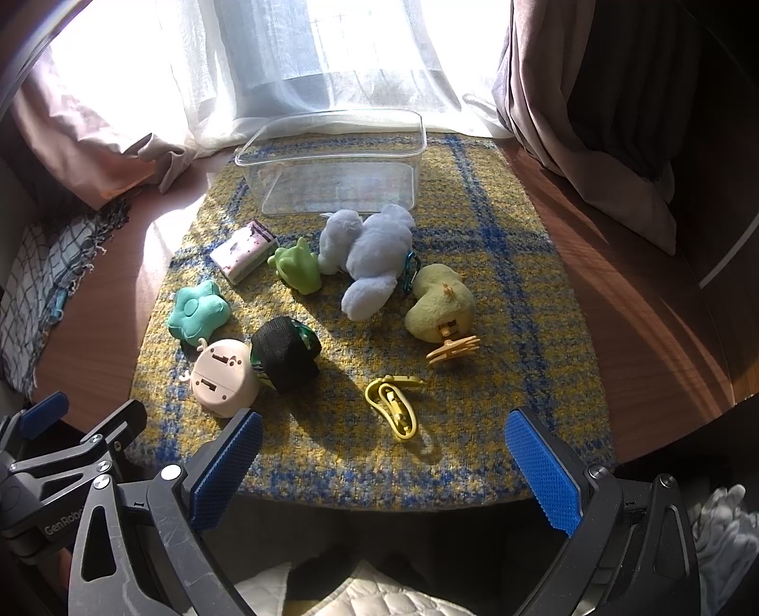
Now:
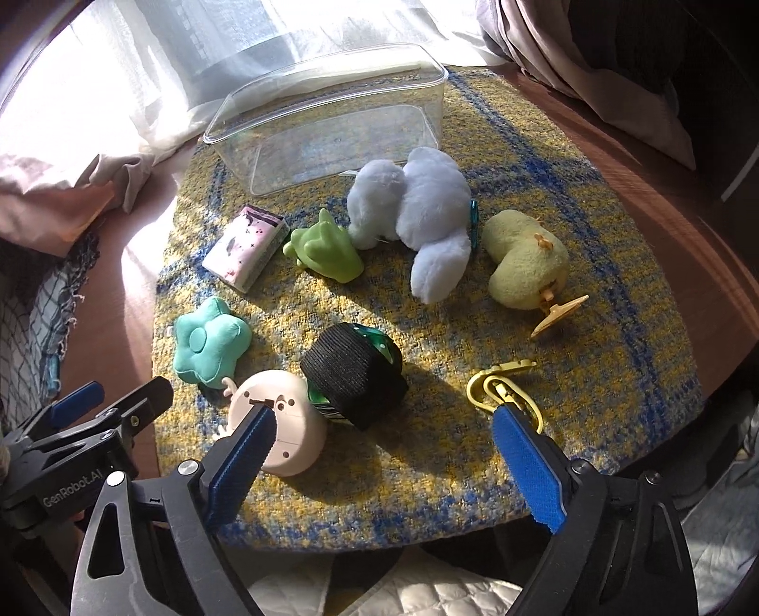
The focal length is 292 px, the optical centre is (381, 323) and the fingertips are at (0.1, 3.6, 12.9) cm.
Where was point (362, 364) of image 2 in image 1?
[286, 341]
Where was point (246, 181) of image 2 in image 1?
[261, 199]
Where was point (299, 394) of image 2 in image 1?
[245, 356]
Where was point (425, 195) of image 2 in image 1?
[369, 242]
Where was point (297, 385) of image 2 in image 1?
[246, 350]
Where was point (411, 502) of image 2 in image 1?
[303, 464]
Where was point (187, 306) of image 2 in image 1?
[190, 283]
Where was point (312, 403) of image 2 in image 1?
[251, 363]
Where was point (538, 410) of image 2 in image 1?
[416, 420]
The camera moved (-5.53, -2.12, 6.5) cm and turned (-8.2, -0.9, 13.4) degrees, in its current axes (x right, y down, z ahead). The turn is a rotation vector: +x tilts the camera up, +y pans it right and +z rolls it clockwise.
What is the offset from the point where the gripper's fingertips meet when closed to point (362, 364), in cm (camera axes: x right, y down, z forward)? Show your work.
Match in image 1: (286, 341)
Lens distortion: small
Without the rotation = (286, 341) rotated by (8.2, 0.9, -13.4) degrees = (293, 320)
Shift in x = 293 - 362 = -69 px
Pixels from centre = 293 - 381 = -88 px
Depth = (focal length · move right - pixels from centre · move ahead) / shift = (292 · (-5.53) - (-88) · 6.5) / (-69) = (-1614.76 - (-572)) / (-69) = -1042.76 / (-69) = 15.1 cm
Right of the camera = (x - centre x) · depth / focal length = (362 - 381) · 15.1 / 292 = -1.0 cm
Down from the camera = (y - centre y) · depth / focal length = (364 - 323) · 15.1 / 292 = 2.1 cm
Offset = (right, down, depth) - fingertips = (-1.0, 2.1, 15.1) - (0.1, 3.6, 12.9) = (-1.1, -1.5, 2.2) cm
If I closed now, would that point be between the fingertips? no
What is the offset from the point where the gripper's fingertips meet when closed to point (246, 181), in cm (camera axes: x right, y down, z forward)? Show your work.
Match in image 1: (261, 199)
Lens distortion: too large to triangulate
Depth by eye ≈ 24.9 cm
Right of the camera ≈ -13.7 cm
Down from the camera ≈ -14.6 cm
Offset = (right, down, depth) - fingertips = (-13.7, -14.6, 24.9) - (0.1, 3.6, 12.9) = (-13.8, -18.2, 12.0) cm
If I closed now, would that point be between the fingertips? no
